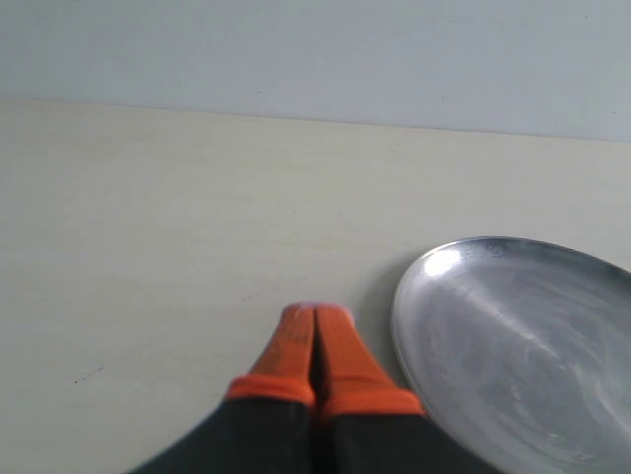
lens-to-point at (23, 405) distance: 29.3 centimetres.
lens-to-point at (39, 244) distance: 41.5 centimetres.
lens-to-point at (512, 104) distance: 70.5 centimetres.
lens-to-point at (226, 298) distance: 38.0 centimetres.
lens-to-point at (605, 108) distance: 71.3 centimetres.
